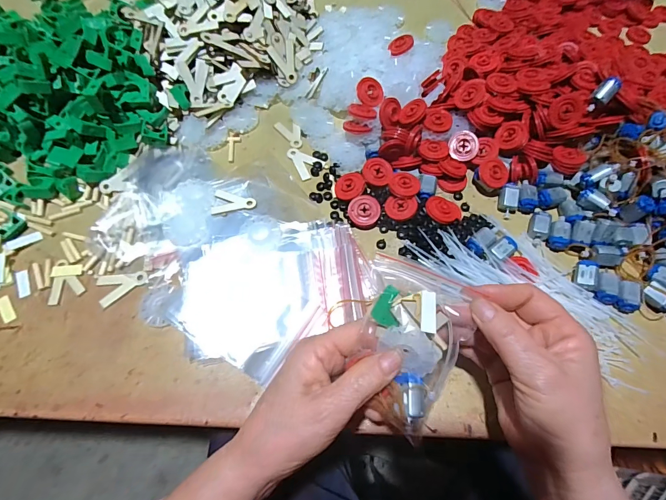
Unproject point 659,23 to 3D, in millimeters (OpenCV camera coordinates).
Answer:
(474, -327, 498)

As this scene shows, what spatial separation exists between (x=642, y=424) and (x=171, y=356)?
15.79 inches

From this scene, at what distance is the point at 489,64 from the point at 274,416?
436mm

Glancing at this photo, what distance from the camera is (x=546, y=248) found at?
35.5 cm

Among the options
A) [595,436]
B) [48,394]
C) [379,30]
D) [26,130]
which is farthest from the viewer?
[379,30]

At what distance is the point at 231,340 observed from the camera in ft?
1.08

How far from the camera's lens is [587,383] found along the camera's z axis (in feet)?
0.66

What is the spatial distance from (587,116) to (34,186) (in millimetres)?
579

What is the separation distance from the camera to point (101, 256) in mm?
365

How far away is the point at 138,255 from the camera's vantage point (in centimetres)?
36.7

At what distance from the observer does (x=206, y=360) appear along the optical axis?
32.2 cm

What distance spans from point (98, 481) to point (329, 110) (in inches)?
39.73

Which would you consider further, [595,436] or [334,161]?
[334,161]

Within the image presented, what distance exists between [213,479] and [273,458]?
4.2cm

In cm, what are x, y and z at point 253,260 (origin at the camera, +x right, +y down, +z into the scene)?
(-7.5, 1.1, 35.4)

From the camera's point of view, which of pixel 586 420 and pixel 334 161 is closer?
pixel 586 420

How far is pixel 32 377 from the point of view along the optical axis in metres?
0.32

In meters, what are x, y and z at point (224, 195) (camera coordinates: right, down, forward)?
(-0.112, -0.057, 0.391)

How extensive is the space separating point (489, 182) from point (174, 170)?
13.15 inches

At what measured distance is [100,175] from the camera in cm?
39.7

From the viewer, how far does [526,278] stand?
0.33 m

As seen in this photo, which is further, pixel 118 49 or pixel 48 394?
pixel 118 49

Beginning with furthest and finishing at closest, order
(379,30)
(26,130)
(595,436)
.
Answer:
(379,30)
(26,130)
(595,436)
